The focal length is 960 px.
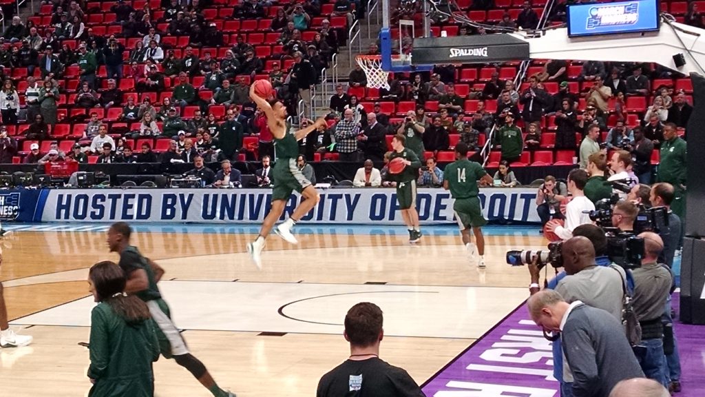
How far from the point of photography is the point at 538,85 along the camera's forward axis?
72.1 feet

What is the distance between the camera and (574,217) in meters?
8.48

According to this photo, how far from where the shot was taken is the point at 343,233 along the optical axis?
19516 mm

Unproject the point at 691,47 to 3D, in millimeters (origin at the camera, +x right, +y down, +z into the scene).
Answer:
(3573, -1592, 10164)

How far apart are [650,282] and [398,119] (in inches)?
676

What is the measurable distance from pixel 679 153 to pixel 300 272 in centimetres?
566

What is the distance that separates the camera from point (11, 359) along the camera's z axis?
30.7ft

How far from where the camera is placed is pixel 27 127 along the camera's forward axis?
28.5 metres

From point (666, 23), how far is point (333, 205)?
11.8 m

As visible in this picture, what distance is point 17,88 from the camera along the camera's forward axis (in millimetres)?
30438

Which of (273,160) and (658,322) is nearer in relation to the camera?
(658,322)

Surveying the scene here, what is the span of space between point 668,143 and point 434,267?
3.83 m

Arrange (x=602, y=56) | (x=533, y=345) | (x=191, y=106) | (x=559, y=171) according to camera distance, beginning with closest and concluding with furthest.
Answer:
(x=533, y=345) → (x=602, y=56) → (x=559, y=171) → (x=191, y=106)

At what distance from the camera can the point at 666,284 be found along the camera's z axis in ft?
22.4

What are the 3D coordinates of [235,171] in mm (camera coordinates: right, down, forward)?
(-2706, -627, 22234)

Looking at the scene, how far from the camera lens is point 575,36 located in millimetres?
11227

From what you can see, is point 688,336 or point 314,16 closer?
point 688,336

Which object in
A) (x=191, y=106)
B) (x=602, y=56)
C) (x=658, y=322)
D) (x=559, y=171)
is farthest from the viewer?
(x=191, y=106)

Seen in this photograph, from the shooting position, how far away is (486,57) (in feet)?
39.3

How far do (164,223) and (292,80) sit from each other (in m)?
5.26

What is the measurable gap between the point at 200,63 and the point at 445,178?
1555 centimetres

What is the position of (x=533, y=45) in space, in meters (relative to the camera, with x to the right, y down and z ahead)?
(2.16, -1.83, 11.55)

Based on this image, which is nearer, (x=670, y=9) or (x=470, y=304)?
(x=470, y=304)
